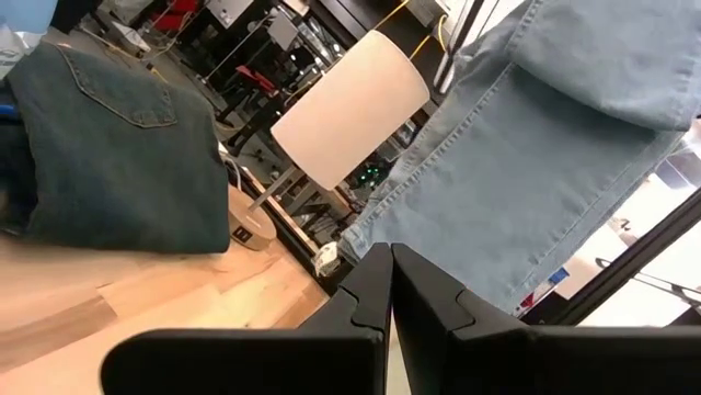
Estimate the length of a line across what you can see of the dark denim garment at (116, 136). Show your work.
Physical size: about 20.0 cm
Edges: (111, 248), (120, 68)
Apparent size = sqrt((120 - 111)^2 + (248 - 68)^2) = 180 px
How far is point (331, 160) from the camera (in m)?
0.632
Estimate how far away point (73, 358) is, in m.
0.272
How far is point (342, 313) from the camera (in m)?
0.064
